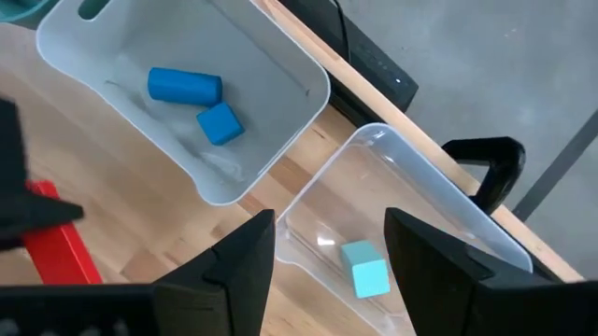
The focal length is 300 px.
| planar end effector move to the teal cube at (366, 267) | Right by 0.042 meters, then down by 0.116 meters |
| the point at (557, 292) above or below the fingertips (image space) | Below |
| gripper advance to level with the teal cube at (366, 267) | 0.120 meters |
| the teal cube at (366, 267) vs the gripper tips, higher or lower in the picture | Lower |
